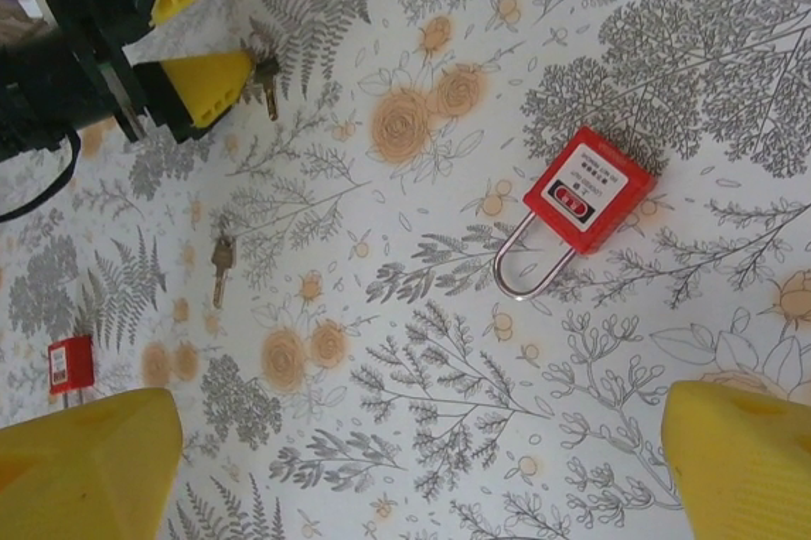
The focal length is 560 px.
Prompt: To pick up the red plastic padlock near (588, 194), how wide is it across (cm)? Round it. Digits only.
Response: 4

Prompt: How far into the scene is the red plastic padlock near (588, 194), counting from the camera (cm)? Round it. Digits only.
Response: 24

